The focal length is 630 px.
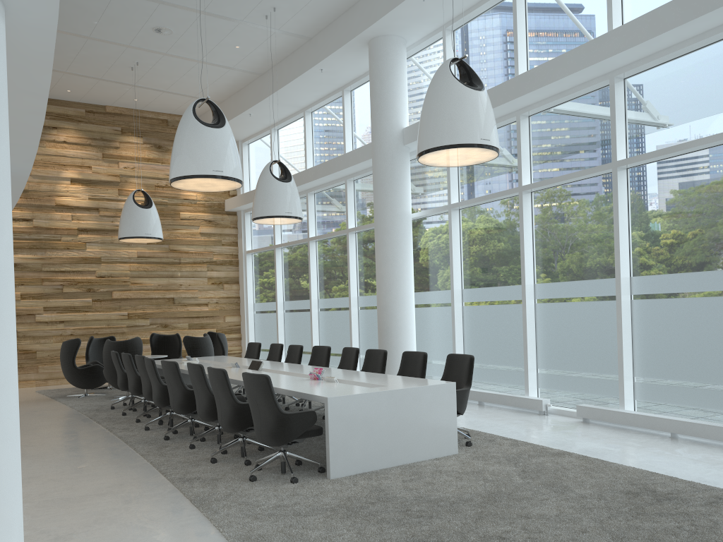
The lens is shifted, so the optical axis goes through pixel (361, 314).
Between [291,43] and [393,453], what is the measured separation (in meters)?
9.14

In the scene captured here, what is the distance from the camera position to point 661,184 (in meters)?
7.22

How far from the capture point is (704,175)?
22.2ft

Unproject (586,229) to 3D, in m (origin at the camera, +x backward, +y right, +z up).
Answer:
(-8.18, 2.94, 1.12)

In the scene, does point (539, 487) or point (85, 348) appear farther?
point (85, 348)

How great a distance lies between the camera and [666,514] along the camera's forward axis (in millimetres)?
4347

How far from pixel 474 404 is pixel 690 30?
5590 millimetres

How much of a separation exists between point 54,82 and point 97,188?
250 centimetres

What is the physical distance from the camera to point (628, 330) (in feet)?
24.9

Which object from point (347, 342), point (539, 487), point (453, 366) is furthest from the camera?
point (347, 342)

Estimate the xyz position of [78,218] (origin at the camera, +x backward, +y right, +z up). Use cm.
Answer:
(-1490, -675, 228)

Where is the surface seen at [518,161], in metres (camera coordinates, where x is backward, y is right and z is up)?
(-8.97, 2.25, 2.18)

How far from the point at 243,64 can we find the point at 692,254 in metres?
9.76

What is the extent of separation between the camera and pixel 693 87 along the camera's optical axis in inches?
269

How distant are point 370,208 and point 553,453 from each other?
7436 millimetres

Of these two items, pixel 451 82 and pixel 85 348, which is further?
pixel 85 348

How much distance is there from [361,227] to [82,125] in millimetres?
7606

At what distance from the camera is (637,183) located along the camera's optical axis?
24.6 feet

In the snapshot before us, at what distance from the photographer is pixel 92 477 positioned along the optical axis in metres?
5.94

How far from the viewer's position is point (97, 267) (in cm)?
1509

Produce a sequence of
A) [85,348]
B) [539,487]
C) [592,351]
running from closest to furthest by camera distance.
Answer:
[539,487]
[592,351]
[85,348]

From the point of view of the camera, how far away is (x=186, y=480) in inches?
222

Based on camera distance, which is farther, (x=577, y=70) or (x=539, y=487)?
(x=577, y=70)
